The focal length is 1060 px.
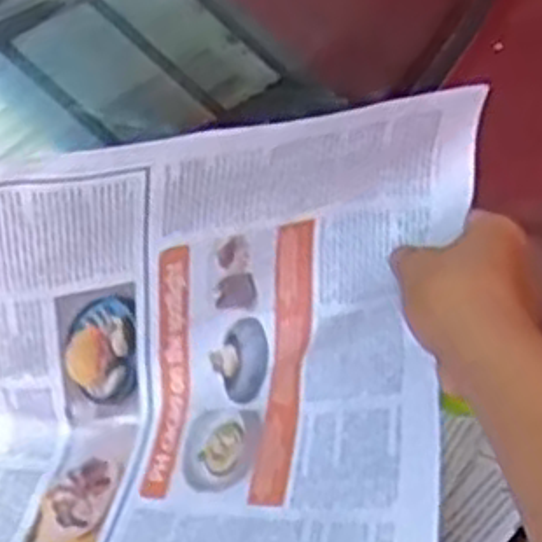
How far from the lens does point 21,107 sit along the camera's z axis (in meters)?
2.147

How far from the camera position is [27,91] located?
6.998 ft

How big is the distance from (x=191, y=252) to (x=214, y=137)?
7.7 centimetres

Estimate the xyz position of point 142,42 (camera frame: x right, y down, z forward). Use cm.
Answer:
(-28.0, -49.3, 234.5)

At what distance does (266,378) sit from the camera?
613 mm

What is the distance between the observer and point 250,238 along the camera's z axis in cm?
59.0

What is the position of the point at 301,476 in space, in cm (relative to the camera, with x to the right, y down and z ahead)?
(1.7, 11.1, 57.0)

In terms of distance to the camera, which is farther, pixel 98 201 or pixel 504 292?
pixel 98 201

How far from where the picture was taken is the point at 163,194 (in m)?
0.538

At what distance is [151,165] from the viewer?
522mm

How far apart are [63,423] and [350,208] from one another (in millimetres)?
213

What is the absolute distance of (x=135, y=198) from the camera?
532 mm

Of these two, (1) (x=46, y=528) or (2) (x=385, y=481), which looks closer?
(2) (x=385, y=481)

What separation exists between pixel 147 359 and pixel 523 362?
0.814 ft

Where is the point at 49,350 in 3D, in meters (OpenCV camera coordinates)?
(-0.125, 0.045, 0.592)

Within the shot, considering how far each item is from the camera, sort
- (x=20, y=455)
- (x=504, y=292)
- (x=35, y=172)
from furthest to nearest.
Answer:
(x=20, y=455)
(x=35, y=172)
(x=504, y=292)

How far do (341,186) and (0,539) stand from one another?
0.279 meters

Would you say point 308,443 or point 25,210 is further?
point 308,443

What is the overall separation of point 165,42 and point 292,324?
71.78 inches

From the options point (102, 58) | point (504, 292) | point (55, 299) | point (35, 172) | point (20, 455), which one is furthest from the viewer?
point (102, 58)

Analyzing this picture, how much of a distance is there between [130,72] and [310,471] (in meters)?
1.904

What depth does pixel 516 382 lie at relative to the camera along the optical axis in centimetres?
44.2

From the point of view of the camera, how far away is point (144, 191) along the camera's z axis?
1.741ft
